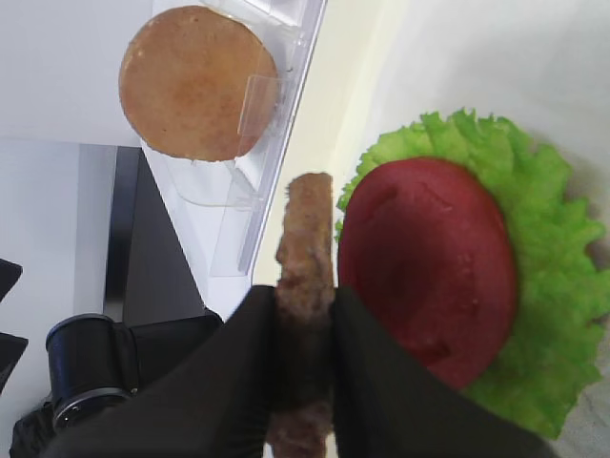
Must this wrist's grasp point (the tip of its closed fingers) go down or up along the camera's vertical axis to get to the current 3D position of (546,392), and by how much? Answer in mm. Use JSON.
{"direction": "down", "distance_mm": 25}

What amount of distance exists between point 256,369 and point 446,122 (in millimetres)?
104

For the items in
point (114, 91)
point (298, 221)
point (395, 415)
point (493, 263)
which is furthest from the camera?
point (114, 91)

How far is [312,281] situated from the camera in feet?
0.35

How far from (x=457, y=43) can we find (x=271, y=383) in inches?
5.68

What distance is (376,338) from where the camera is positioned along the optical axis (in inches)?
3.55

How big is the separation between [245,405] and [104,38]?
0.71 m

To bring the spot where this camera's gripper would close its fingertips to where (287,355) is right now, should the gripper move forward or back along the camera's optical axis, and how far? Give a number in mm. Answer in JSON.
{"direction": "back", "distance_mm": 17}

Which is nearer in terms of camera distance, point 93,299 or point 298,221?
point 298,221

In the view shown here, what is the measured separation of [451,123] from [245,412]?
11.4 centimetres

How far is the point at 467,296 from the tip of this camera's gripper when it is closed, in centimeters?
5.4

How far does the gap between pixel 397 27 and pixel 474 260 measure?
0.12 metres

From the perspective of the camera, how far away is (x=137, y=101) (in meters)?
0.28

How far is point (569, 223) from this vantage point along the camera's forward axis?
12.5cm

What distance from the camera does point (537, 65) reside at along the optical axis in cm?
15.3

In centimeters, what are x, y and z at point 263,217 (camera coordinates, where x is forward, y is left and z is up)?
(34.5, 3.3, -0.2)

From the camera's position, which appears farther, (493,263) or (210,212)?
(210,212)

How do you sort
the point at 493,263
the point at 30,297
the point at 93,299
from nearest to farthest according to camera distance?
the point at 493,263
the point at 93,299
the point at 30,297

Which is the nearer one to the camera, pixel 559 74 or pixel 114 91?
pixel 559 74

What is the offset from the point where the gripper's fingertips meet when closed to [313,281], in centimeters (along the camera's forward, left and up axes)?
(-1.5, -0.2, 1.0)

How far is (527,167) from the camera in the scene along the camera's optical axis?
13.2cm

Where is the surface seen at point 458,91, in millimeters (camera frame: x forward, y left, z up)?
(181, -59, 48)

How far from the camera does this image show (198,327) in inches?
17.89

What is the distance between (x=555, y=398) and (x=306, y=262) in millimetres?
82

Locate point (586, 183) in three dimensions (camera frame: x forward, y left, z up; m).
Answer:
(0.140, -0.083, 0.009)

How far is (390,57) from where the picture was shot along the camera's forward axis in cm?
21.6

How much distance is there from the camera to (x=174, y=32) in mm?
266
